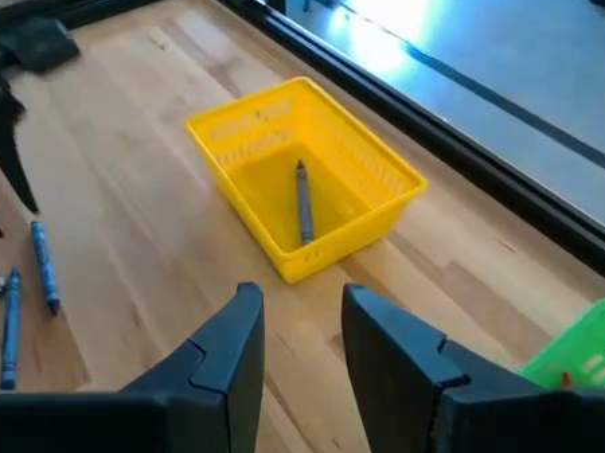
- Using the camera on my hand, how far up or down is the yellow bin at 281,127 from where I point?
- Up 0.004 m.
